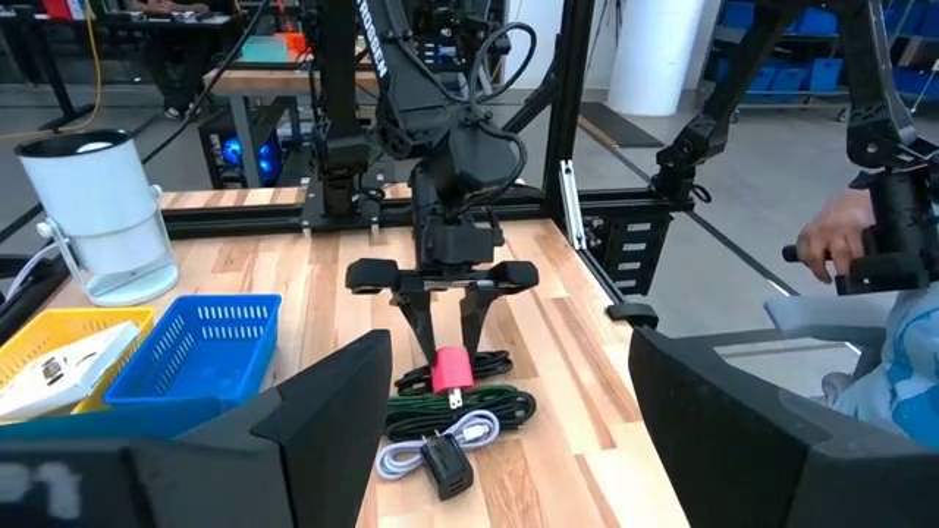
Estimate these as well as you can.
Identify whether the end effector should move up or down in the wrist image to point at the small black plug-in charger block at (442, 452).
Down, in the camera frame.
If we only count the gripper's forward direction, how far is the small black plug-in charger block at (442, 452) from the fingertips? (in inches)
Around 8.8 inches to go.
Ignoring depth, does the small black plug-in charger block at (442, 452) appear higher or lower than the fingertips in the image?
In the image, the small black plug-in charger block at (442, 452) appears lower than the fingertips.
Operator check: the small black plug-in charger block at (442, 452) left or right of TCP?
The small black plug-in charger block at (442, 452)? left.
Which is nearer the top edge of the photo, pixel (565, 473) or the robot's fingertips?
The robot's fingertips are closer to the top edge than pixel (565, 473).
